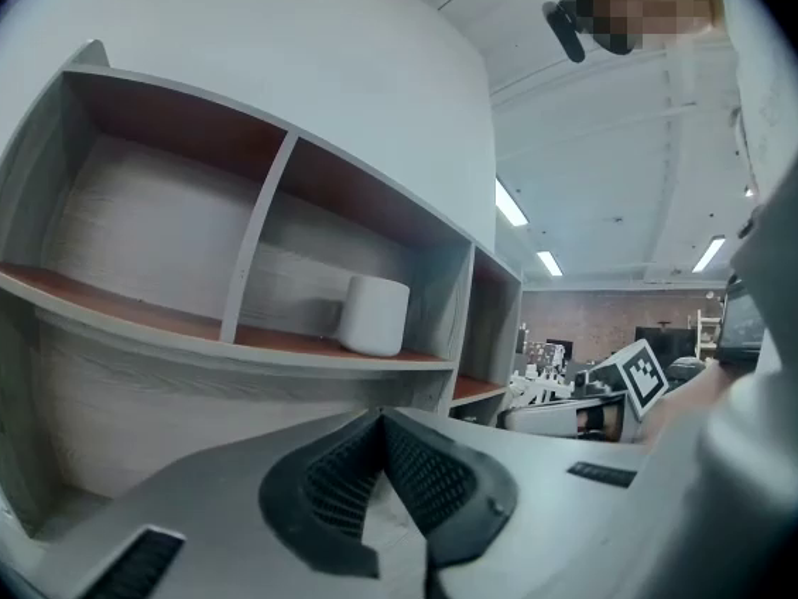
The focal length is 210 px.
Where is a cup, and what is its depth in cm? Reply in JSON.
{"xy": [374, 314], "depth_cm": 24.8}
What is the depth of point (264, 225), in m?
0.274
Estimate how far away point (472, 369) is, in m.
0.552
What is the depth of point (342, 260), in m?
0.350
